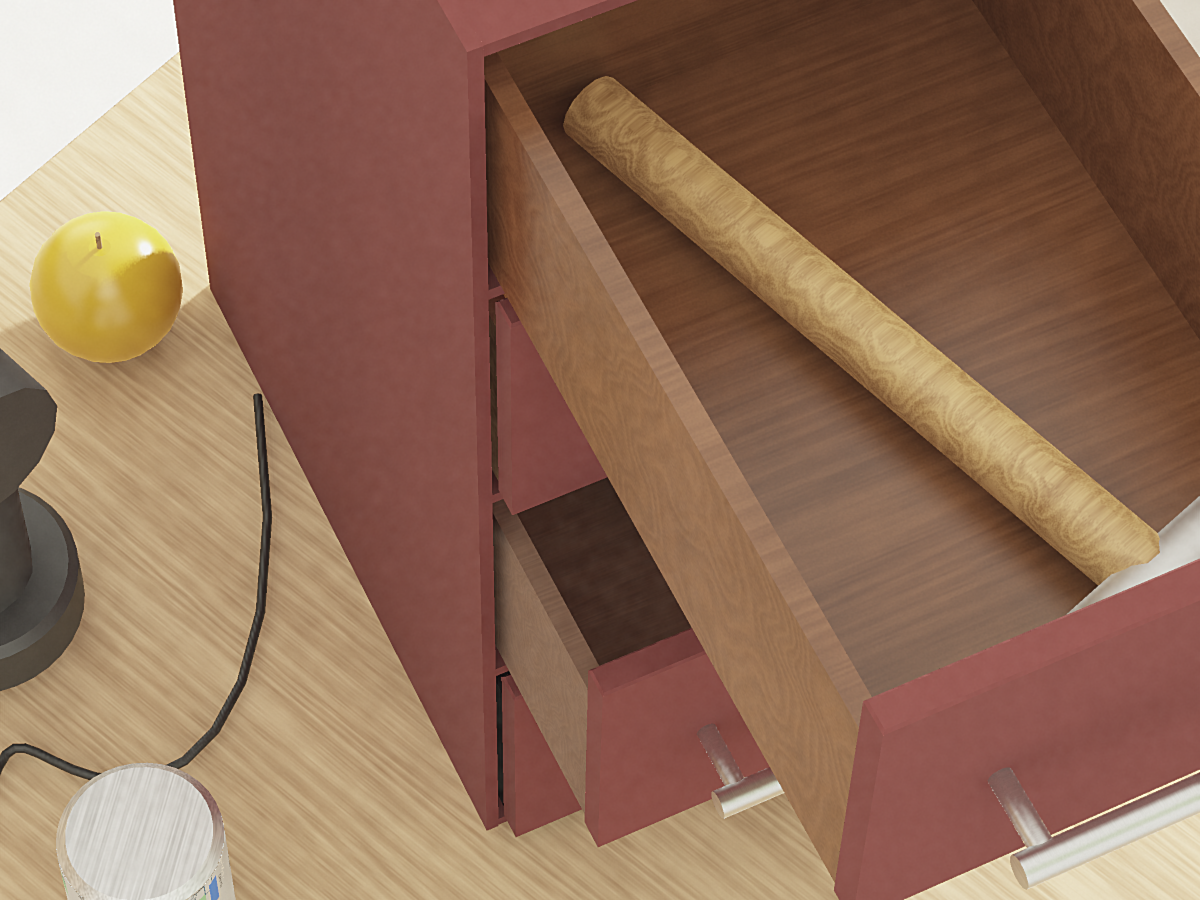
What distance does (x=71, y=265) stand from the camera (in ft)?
5.581

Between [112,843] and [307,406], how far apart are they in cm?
24.6

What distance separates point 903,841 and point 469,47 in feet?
0.906

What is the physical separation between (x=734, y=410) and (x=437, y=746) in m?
0.433

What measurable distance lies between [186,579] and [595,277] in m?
0.566

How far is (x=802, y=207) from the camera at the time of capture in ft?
4.252

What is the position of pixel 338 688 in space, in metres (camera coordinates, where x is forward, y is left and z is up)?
(1.659, 0.115, -0.105)

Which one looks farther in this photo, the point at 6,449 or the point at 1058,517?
the point at 6,449

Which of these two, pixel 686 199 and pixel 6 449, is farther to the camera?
pixel 6 449

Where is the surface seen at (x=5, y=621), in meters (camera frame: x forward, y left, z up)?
(1.635, 0.257, -0.074)

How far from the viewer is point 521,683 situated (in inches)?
58.79

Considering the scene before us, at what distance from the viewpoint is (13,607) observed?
64.50 inches

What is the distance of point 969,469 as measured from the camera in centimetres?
122.5

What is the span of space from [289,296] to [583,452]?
0.258m

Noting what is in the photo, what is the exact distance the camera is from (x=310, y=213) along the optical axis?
1.483 metres

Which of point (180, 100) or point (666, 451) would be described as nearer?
point (666, 451)

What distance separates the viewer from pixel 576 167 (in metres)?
1.303

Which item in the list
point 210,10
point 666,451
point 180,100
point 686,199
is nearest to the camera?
point 666,451

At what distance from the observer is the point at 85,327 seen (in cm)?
170.3

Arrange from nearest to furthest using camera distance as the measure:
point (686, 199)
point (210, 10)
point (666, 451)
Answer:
1. point (666, 451)
2. point (686, 199)
3. point (210, 10)

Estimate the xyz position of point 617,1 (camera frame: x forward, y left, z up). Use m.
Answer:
(1.179, -0.005, 0.140)

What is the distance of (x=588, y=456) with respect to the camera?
4.517 ft

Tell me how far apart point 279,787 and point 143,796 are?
0.145m
